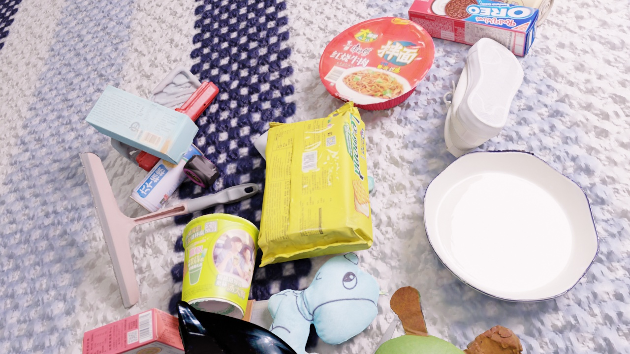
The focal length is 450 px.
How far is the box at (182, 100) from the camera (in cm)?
82.8
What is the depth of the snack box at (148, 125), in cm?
75.7
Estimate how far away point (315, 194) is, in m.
0.620
